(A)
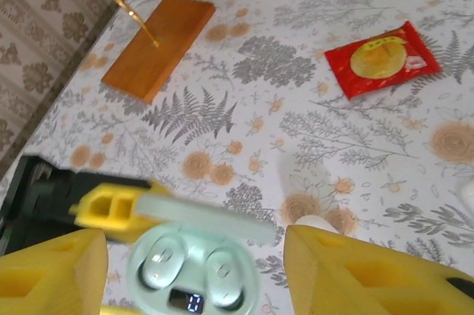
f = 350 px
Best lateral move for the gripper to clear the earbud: right.
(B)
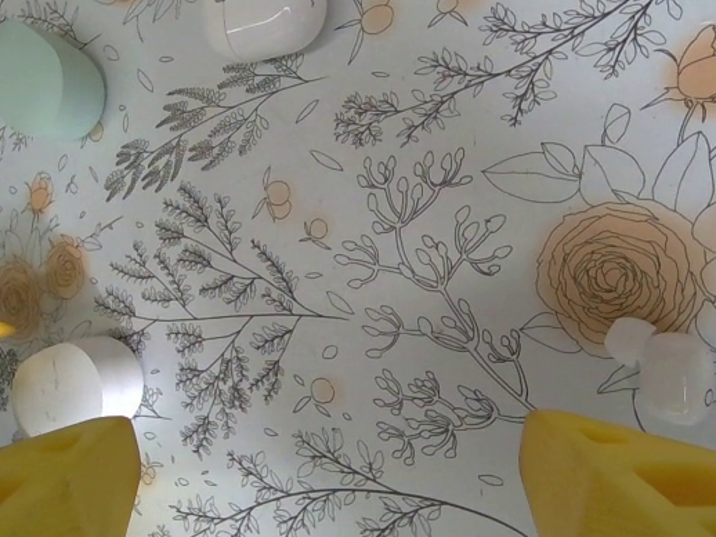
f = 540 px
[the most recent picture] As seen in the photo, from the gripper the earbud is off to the right.
